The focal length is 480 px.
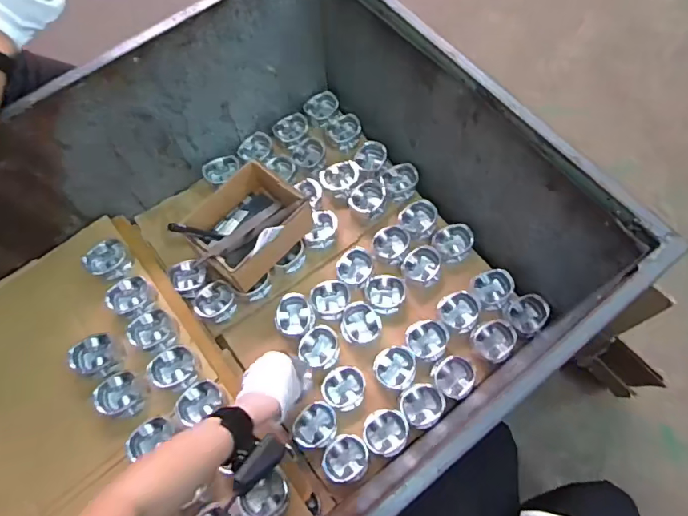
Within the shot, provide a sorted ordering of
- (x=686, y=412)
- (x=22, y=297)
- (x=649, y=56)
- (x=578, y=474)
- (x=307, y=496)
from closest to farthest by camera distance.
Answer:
1. (x=307, y=496)
2. (x=22, y=297)
3. (x=578, y=474)
4. (x=686, y=412)
5. (x=649, y=56)

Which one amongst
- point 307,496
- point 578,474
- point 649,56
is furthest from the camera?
point 649,56

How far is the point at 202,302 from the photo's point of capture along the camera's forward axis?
2.998 ft

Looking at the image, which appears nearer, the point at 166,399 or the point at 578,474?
the point at 166,399

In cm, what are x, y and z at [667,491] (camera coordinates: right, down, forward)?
(74.5, 53.8, 111.3)

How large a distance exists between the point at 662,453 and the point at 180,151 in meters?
1.275

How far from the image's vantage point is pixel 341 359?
0.913 metres

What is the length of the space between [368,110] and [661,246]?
2.056 ft

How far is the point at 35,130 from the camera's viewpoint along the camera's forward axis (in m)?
0.758

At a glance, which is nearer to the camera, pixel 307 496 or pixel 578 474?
pixel 307 496

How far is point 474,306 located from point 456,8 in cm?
132.8

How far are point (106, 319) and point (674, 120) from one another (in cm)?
168.2

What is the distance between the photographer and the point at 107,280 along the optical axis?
2.901 ft

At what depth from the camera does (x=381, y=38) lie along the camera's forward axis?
0.807 meters

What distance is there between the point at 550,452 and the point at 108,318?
3.012 feet

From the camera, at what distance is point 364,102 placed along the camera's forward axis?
40.10 inches

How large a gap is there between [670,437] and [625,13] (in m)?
1.310

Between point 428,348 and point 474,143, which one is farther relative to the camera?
point 428,348

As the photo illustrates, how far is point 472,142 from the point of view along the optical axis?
76.0cm

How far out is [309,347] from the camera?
2.890 feet

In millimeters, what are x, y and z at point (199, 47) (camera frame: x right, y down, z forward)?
(-250, -362, 823)

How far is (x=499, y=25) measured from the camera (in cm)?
172.4

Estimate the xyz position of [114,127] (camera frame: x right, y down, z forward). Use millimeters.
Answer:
(-401, -227, 833)
